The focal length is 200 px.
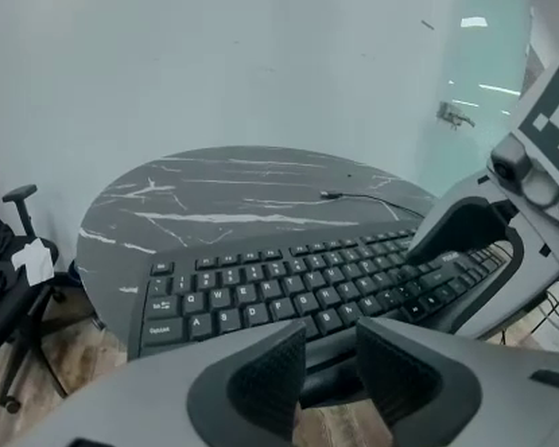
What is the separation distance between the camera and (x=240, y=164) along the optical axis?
0.53m

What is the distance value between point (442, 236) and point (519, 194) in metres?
0.08

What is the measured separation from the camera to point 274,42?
58.9 centimetres

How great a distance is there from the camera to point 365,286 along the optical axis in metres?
0.17

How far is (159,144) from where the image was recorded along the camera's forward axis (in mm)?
717

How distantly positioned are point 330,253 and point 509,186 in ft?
0.55

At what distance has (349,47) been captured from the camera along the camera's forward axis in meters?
0.61

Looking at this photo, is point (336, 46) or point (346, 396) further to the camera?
point (336, 46)

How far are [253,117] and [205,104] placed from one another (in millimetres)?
180

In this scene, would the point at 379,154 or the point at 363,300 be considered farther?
the point at 379,154

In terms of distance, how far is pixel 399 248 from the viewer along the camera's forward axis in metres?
0.21

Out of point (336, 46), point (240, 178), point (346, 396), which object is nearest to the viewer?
point (346, 396)

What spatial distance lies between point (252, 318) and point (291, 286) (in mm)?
42

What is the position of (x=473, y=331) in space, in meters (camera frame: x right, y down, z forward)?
(0.120, 0.073, 0.084)

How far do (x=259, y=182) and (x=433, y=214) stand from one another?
1.121 ft

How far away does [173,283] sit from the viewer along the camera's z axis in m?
0.17

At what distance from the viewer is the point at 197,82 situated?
2.076ft

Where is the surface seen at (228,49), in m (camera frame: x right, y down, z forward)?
(-0.207, -0.590, 0.586)

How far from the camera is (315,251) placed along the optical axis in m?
0.20

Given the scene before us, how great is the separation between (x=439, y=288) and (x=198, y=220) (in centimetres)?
31.1

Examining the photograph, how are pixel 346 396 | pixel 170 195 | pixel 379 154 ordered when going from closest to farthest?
pixel 346 396, pixel 170 195, pixel 379 154

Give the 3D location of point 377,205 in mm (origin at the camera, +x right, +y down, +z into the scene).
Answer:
(200, -38, 383)
